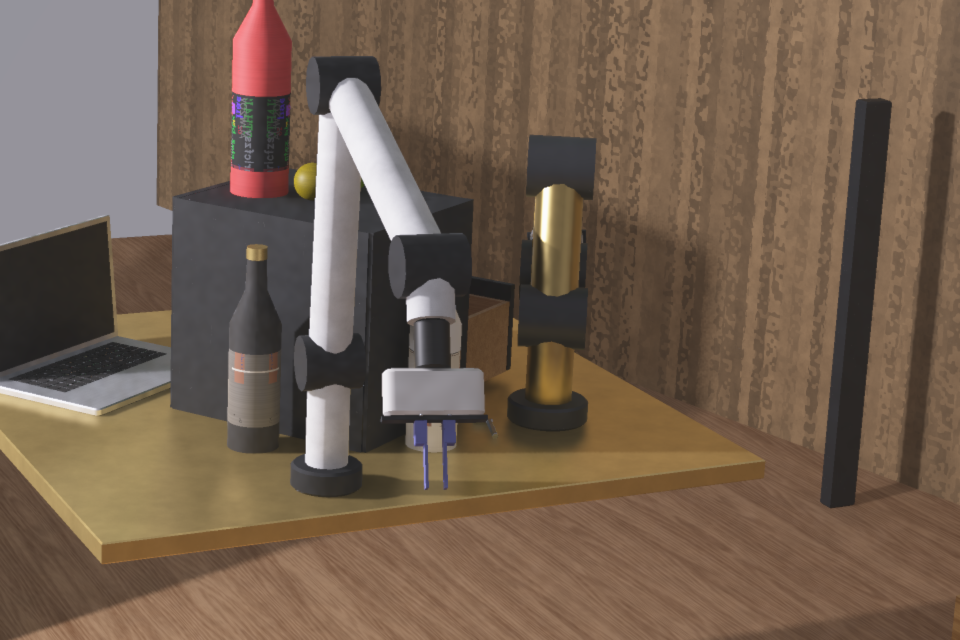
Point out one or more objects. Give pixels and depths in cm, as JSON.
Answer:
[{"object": "bottle", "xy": [254, 363], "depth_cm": 339.9}]

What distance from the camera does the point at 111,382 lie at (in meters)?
3.697

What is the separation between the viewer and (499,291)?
12.557 feet

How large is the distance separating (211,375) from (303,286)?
0.233 meters

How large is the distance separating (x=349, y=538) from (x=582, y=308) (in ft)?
6.844

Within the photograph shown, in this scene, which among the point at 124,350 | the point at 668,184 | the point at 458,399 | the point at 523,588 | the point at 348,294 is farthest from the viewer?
the point at 668,184

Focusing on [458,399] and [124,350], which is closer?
[458,399]

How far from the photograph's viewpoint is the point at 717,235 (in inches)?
255.57

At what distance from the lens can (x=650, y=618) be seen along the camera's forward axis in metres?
5.147

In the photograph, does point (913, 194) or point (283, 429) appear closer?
point (283, 429)

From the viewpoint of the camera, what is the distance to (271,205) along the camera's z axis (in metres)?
3.515

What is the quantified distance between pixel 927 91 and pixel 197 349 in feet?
9.236

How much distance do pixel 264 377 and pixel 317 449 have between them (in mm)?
187

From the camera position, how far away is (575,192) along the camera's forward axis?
3.596 meters

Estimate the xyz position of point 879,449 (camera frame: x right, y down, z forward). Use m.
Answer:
(1.039, 0.337, 6.137)

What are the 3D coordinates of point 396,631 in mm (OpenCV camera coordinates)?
(-177, 662, 5014)

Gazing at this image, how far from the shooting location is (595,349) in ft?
22.803

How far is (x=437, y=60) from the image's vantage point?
7.341 m
